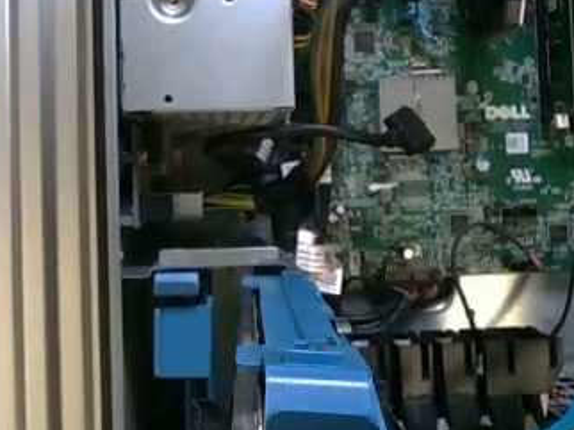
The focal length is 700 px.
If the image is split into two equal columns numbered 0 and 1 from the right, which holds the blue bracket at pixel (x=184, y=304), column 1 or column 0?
Column 1

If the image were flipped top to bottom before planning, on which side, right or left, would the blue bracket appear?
Left

